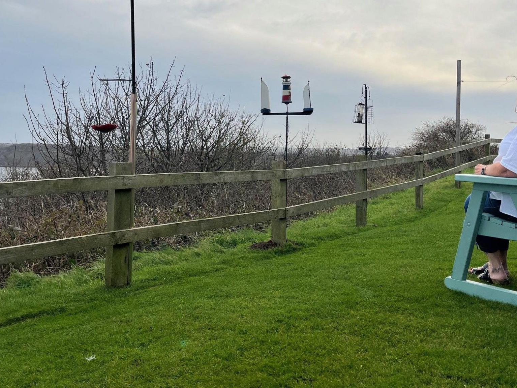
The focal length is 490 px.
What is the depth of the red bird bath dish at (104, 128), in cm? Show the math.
Edge pixels: (92, 128), (118, 126)
Physical size ≈ 30.3 cm
Size in the image = sqrt((118 - 92)^2 + (128 - 126)^2) = 26 px
Distance = focal length * physical size / size in the image = 490 * 30.3 / 26 = 571.0 cm
